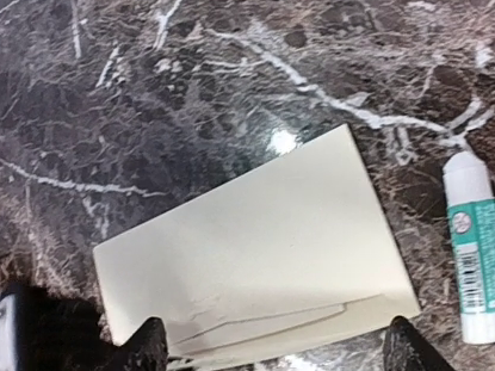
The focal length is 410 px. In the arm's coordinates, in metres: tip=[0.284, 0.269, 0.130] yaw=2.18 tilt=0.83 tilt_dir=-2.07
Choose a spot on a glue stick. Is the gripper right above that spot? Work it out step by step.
Glue stick: at (471, 208)
Where the gripper would land: (376, 287)
Gap right in the picture: about 0.051 m
Gap up in the picture: about 0.036 m
Picture right, in the arm's axes = (cos(yaw), sin(yaw)) = (cos(2.18), sin(2.18)) = (-0.572, 0.820)
Picture up, in the arm's axes = (-sin(yaw), cos(yaw)) = (-0.820, -0.572)
Move = gap right * picture right + gap up * picture up = 0.051 * (-0.572, 0.820) + 0.036 * (-0.820, -0.572) = (-0.059, 0.021) m
New position = tip + move = (0.284, 0.269) + (-0.059, 0.021) = (0.225, 0.290) m
Distance to move = sqrt((-0.059)^2 + 0.021^2) = 0.063 m
Lined up (within 0.02 m)? 0.063 >= 0.02, so no
